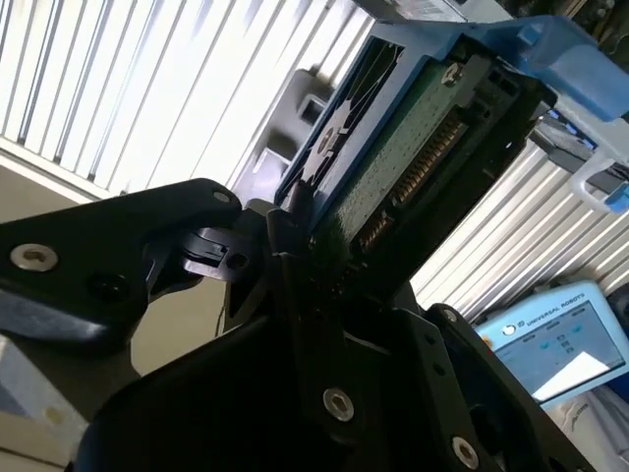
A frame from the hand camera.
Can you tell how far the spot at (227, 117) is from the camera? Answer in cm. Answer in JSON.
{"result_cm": 43}

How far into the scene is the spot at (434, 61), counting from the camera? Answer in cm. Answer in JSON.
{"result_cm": 10}

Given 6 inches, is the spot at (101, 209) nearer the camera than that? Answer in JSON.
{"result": true}

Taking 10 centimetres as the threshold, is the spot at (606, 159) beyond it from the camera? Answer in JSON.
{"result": true}

